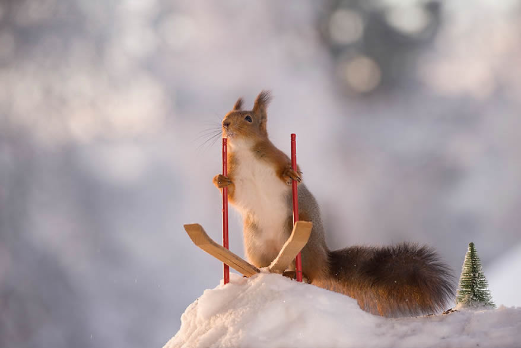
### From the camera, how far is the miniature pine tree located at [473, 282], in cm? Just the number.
77.4

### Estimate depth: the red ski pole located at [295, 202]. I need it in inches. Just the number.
30.1

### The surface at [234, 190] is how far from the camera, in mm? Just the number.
806

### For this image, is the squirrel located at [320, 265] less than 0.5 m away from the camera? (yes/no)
no

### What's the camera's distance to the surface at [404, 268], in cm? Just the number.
74.9

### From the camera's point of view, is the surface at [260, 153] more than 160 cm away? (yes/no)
no

